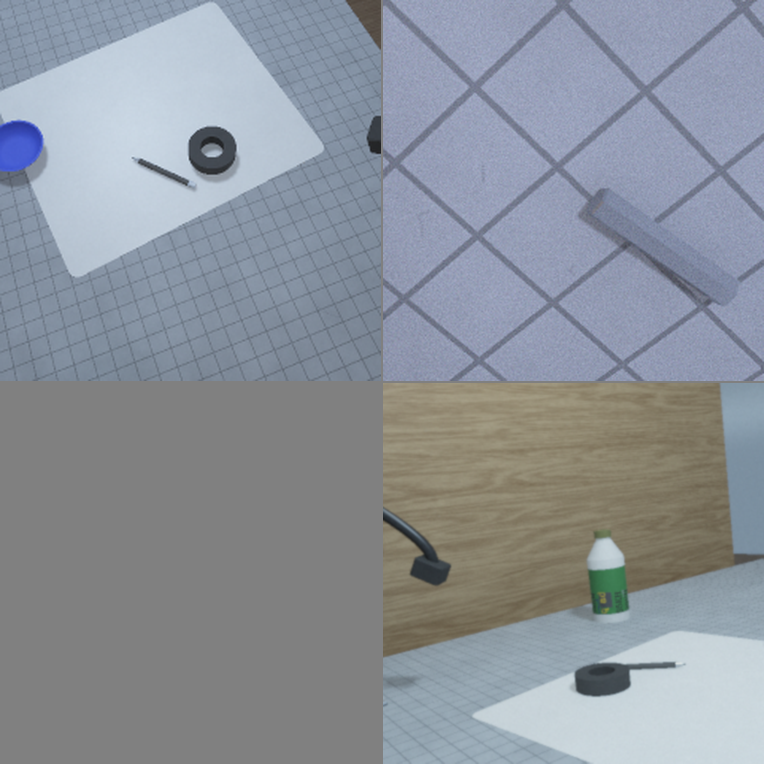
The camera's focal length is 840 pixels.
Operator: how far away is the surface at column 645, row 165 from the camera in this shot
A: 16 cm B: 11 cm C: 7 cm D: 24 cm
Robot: A: 16 cm
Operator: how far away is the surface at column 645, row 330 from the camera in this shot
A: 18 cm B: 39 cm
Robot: A: 18 cm
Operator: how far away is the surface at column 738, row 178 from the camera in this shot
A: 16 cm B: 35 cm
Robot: A: 16 cm
